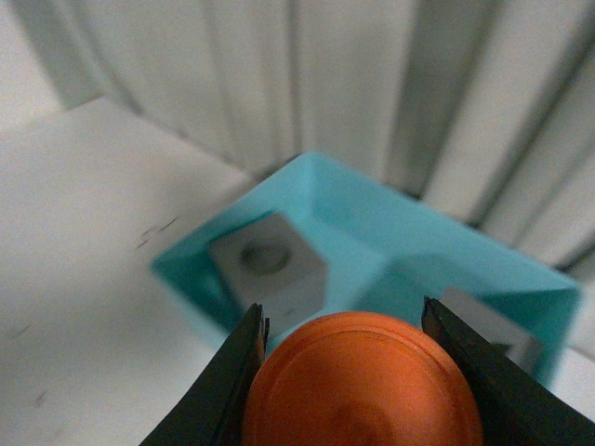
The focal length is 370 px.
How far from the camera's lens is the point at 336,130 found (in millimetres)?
413

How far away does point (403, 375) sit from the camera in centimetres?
7.3

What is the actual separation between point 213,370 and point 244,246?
0.278 m

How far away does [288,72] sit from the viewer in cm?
39.7

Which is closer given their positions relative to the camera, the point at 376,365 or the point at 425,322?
the point at 376,365

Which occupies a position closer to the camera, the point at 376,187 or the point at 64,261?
the point at 376,187

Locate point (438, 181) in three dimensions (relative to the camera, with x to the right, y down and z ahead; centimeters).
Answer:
(14.0, -4.5, 36.8)

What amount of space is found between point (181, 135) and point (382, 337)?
613 mm

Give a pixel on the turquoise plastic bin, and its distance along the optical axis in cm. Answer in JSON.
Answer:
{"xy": [322, 200], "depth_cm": 46.9}

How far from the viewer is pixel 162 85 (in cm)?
56.5

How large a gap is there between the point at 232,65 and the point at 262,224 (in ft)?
0.685

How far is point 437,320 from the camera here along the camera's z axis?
0.086 m

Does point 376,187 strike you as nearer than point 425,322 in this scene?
No

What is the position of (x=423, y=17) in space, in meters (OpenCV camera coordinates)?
(0.098, -0.164, 0.287)

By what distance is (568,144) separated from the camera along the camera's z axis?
274 mm

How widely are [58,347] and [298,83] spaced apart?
37.5 cm

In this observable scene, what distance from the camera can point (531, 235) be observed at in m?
0.332

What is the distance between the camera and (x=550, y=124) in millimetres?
280
